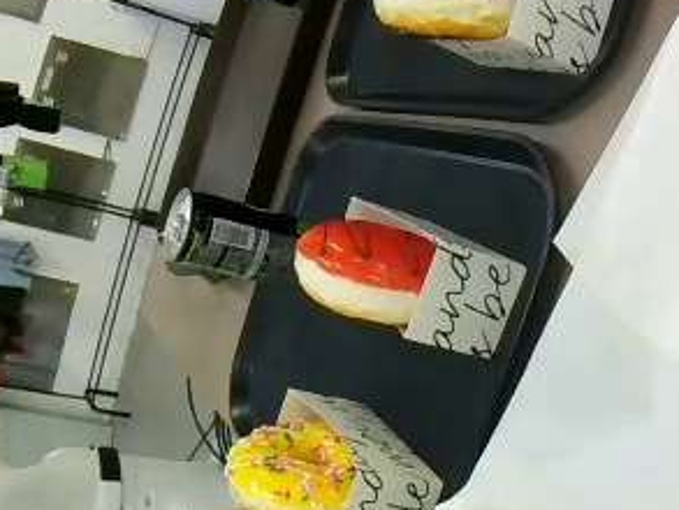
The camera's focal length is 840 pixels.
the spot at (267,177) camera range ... 75 centimeters
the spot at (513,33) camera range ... 39 centimeters
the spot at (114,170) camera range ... 390 centimeters
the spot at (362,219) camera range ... 49 centimeters
